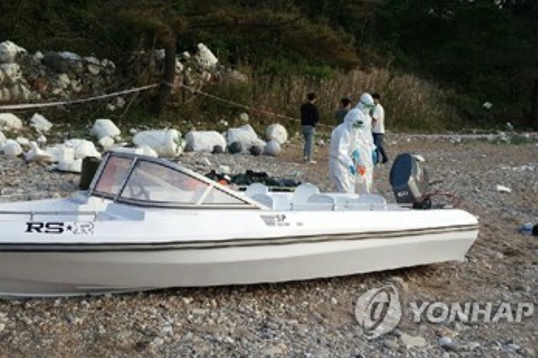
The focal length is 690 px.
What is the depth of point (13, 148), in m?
11.625
